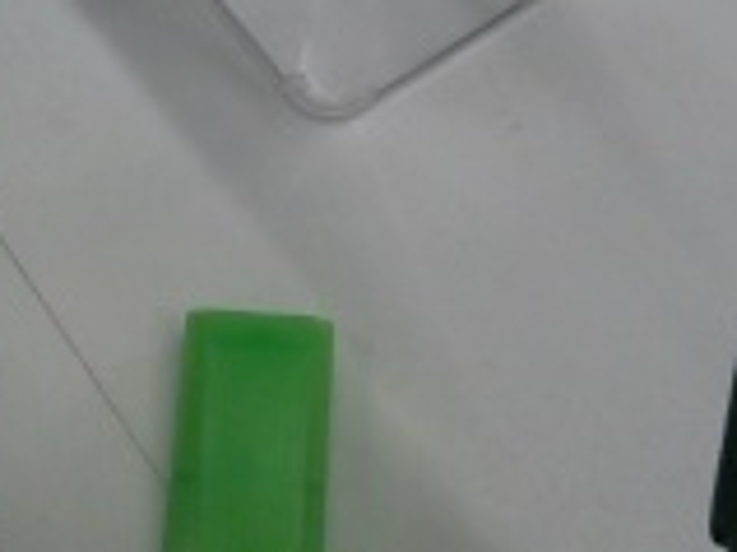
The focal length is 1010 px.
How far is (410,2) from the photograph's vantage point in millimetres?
178

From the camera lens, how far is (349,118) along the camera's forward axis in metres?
0.186

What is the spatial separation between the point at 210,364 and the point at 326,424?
2.0 cm

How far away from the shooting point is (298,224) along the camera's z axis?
17.7 cm

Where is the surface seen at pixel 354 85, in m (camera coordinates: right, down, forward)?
(-0.003, -0.034, 0.185)

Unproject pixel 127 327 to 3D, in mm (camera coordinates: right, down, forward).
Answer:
(-41, 9, 167)

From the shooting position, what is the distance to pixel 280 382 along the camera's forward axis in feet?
0.499

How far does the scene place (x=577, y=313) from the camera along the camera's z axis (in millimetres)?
177

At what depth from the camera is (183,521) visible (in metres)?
0.144

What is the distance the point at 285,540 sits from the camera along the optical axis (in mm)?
144

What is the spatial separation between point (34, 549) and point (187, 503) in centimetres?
2.9

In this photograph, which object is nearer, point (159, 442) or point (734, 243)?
point (159, 442)

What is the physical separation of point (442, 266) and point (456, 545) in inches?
1.86

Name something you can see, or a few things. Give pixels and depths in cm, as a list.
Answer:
- green-capped highlighter [257,535]: 14.4 cm

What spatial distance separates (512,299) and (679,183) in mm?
38

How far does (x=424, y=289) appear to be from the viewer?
175 mm

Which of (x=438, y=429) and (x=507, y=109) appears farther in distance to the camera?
(x=507, y=109)
